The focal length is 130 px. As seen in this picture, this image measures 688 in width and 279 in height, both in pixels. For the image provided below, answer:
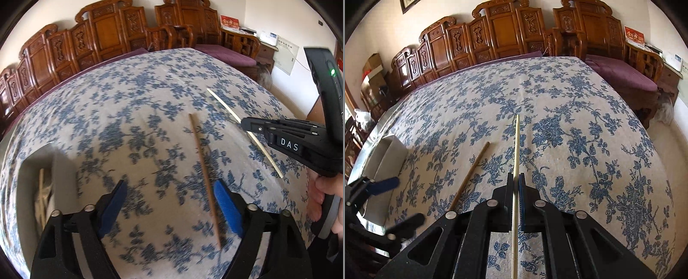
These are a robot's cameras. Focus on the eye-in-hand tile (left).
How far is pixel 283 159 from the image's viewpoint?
0.545ft

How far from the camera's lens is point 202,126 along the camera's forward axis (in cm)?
21.2

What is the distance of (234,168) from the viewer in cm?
16.6

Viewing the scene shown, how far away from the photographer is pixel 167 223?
130mm

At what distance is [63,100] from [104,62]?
0.736 m

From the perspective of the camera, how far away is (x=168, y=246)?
0.375 ft

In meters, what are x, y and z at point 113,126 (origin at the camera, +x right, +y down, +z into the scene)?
(-0.104, -0.035, 0.219)

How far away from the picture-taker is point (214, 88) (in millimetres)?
283

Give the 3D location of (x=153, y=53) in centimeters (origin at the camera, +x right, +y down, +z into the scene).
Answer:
(-8.3, -42.3, 48.7)

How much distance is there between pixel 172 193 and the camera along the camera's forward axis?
0.151 m

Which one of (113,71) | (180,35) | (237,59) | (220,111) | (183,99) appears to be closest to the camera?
(220,111)

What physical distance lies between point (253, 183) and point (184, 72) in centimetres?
33.3

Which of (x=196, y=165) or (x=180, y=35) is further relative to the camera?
(x=180, y=35)

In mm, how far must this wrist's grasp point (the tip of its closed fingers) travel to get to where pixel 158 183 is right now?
34

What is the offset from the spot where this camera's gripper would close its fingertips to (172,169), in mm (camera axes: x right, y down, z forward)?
(2, -4, 39)

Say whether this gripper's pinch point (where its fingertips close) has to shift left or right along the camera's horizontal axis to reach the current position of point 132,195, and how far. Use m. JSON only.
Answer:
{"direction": "left", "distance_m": 0.048}

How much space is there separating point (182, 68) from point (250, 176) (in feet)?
1.144

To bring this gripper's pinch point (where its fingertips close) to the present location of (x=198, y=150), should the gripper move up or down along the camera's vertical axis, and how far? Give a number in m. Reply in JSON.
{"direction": "up", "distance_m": 0.028}

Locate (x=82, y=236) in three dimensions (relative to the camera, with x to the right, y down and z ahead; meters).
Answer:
(-0.046, 0.047, 0.045)

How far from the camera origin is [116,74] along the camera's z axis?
36.4 centimetres

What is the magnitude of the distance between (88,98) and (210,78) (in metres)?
0.335

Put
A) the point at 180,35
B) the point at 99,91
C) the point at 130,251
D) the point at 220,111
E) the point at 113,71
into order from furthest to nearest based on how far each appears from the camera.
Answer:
the point at 180,35, the point at 113,71, the point at 99,91, the point at 220,111, the point at 130,251

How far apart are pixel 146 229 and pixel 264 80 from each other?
1766 millimetres

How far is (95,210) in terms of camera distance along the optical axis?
67 millimetres

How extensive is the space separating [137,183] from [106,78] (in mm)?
374

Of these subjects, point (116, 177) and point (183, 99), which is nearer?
point (116, 177)

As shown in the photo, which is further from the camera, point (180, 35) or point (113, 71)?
point (180, 35)
